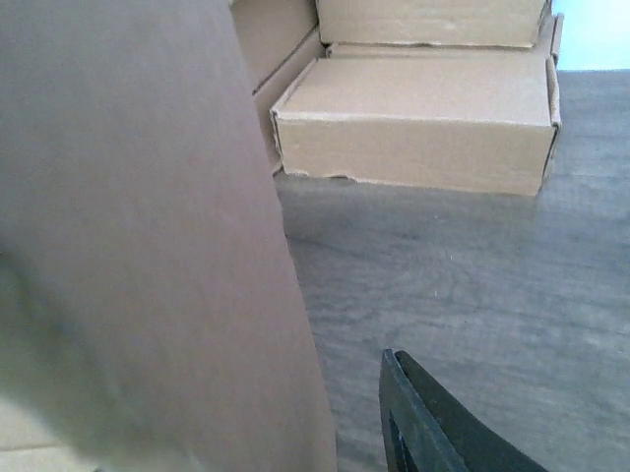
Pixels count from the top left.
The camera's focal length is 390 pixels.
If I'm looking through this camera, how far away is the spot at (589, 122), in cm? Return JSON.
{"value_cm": 29.7}
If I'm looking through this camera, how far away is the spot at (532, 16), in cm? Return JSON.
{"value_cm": 27.1}
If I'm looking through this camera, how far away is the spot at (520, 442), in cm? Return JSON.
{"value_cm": 15.2}
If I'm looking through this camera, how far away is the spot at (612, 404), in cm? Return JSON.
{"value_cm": 15.7}
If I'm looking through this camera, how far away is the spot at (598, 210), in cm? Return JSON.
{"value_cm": 23.2}
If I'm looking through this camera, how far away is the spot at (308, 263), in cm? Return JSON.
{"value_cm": 23.6}
